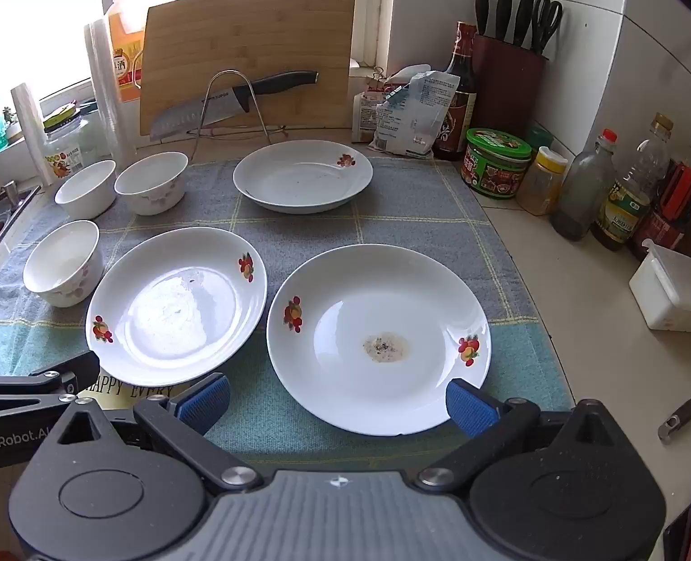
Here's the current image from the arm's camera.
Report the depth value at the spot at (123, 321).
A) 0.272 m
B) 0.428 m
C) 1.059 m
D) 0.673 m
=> A) 0.272 m
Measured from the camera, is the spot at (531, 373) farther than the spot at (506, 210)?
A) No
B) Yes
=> A) No
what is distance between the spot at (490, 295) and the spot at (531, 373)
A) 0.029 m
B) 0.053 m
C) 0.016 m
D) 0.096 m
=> D) 0.096 m
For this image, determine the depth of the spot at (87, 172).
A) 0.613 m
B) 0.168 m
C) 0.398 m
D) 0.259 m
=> C) 0.398 m
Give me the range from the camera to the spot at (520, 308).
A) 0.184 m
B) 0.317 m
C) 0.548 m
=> B) 0.317 m
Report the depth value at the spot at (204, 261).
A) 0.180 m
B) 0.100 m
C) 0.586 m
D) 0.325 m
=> D) 0.325 m
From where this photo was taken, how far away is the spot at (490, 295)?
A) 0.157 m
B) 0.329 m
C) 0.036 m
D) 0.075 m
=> B) 0.329 m
